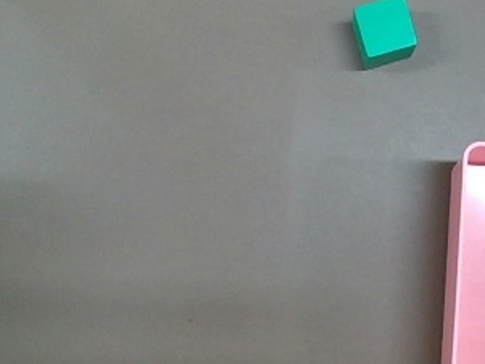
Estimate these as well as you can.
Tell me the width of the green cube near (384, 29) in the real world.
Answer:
5.4 cm
